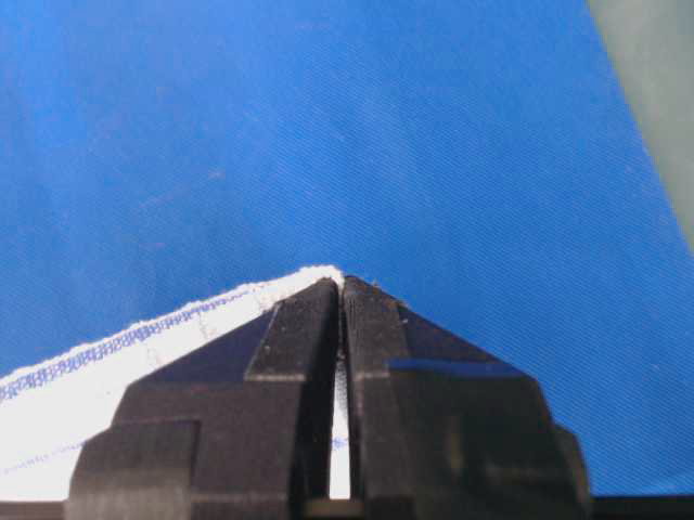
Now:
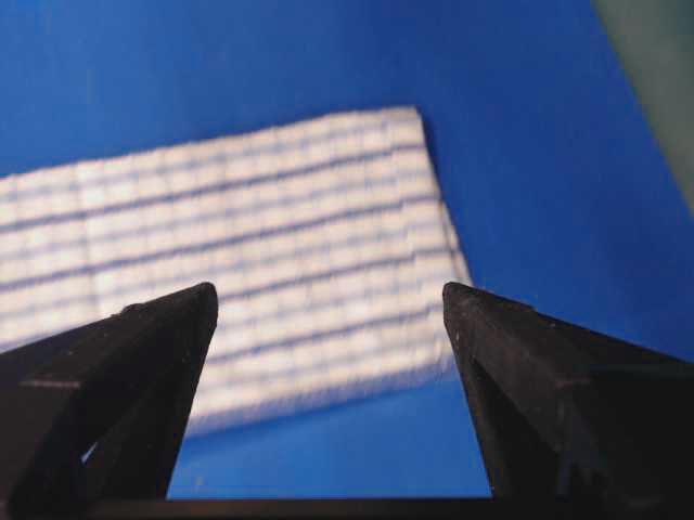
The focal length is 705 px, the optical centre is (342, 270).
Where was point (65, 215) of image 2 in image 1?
out of view
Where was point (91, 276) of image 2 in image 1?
out of view
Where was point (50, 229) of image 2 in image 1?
out of view
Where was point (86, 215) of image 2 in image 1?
out of view
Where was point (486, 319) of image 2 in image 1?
on the gripper
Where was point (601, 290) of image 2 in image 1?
[608, 445]
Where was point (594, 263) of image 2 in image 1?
[600, 408]
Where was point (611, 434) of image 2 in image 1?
on the gripper
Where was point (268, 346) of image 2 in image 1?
out of view
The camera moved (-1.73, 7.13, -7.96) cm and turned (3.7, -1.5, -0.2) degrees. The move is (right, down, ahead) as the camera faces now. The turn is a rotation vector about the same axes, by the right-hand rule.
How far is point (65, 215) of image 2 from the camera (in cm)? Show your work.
Match in image 1: out of view, so can't triangulate
Estimated depth ≈ 32.3 cm
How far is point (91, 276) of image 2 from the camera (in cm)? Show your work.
Match in image 1: out of view, so can't triangulate
Estimated depth ≈ 31.5 cm
